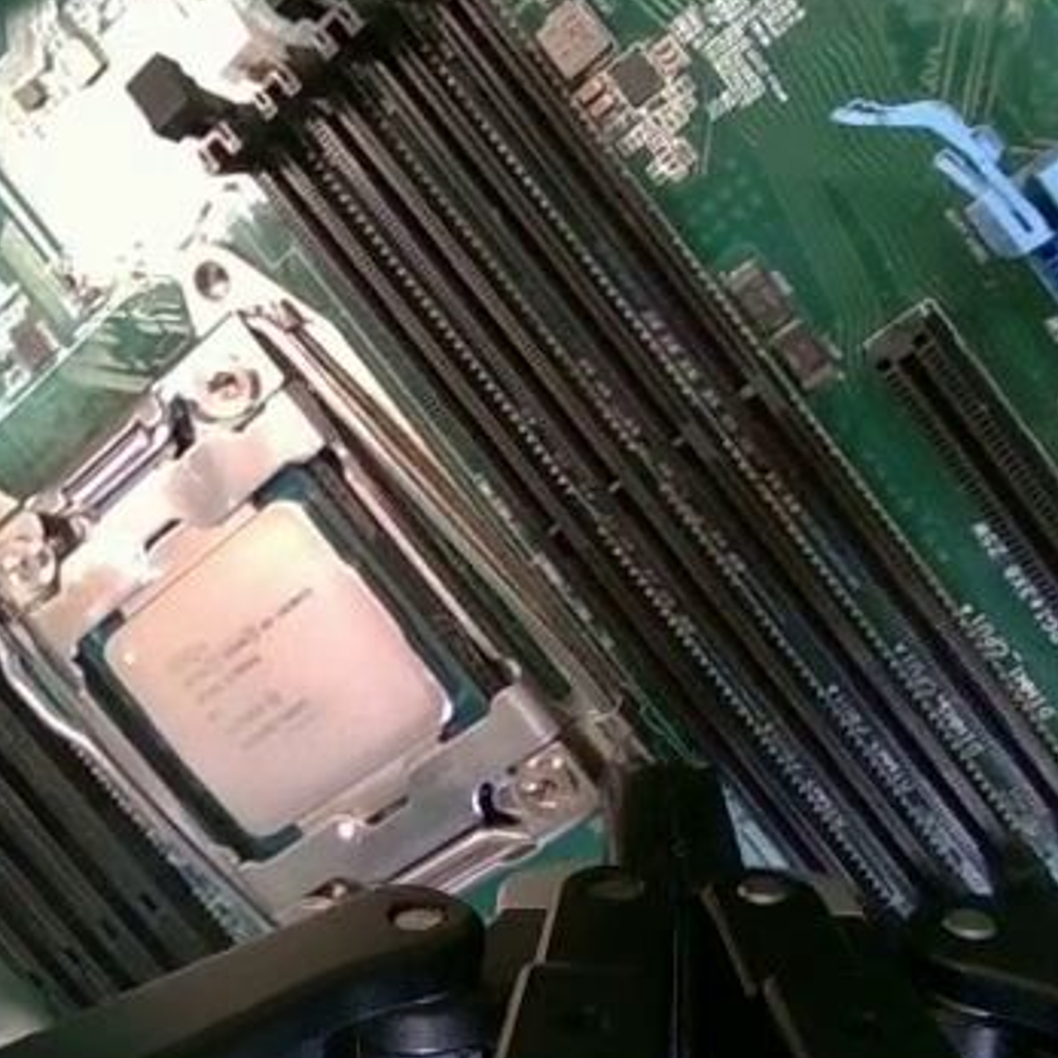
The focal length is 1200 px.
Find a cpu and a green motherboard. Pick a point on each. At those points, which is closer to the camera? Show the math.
Cpu: at (269, 663), depth ≈ 16.8 cm
Green motherboard: at (815, 227), depth ≈ 14.2 cm
Comparison: 14.2 < 16.8
Closer to the camera: green motherboard
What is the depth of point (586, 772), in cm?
16.5
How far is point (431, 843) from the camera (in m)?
0.173
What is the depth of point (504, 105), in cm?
14.3
